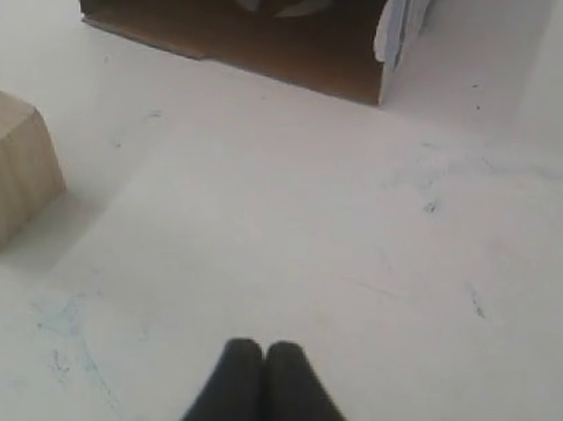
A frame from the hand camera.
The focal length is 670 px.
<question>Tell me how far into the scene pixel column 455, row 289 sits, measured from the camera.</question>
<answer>35.2 cm</answer>
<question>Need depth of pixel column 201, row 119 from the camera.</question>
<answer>44.0 cm</answer>
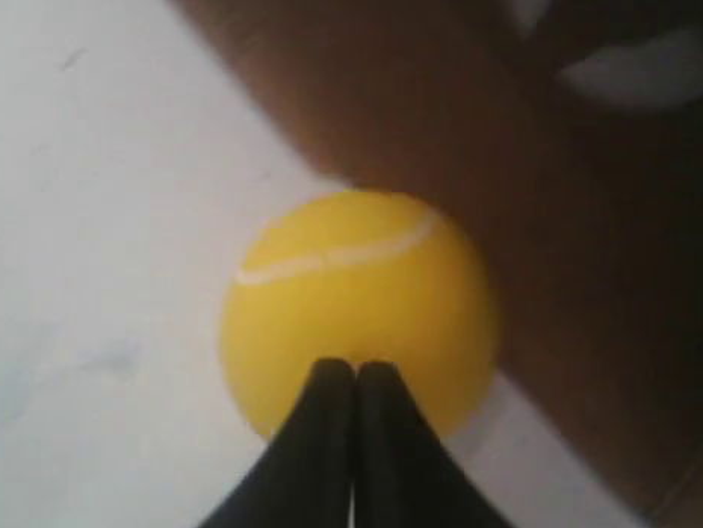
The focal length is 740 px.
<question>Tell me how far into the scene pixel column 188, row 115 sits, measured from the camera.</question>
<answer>17.4 cm</answer>
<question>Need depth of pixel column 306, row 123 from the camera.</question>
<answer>18.0 cm</answer>
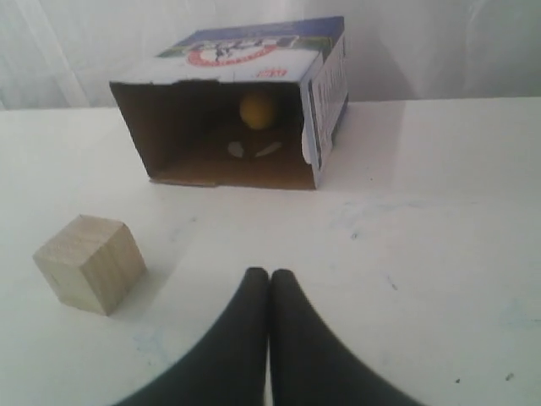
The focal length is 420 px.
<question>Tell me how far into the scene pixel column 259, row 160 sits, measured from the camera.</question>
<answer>56.6 cm</answer>
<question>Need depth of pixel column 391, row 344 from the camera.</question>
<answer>31.5 cm</answer>
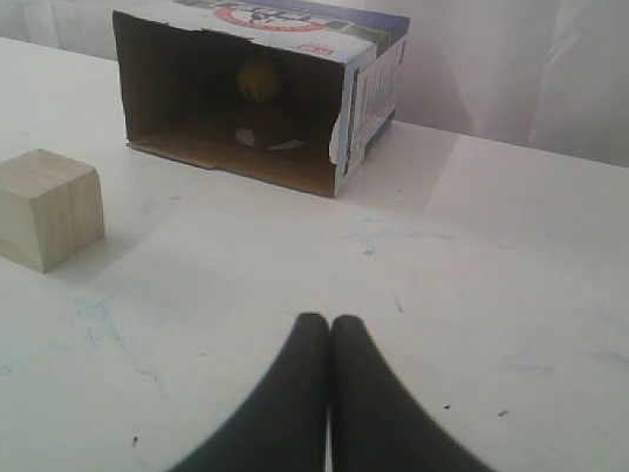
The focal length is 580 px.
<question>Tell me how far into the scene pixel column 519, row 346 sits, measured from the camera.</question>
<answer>40.3 cm</answer>
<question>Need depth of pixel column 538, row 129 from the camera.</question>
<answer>74.9 cm</answer>
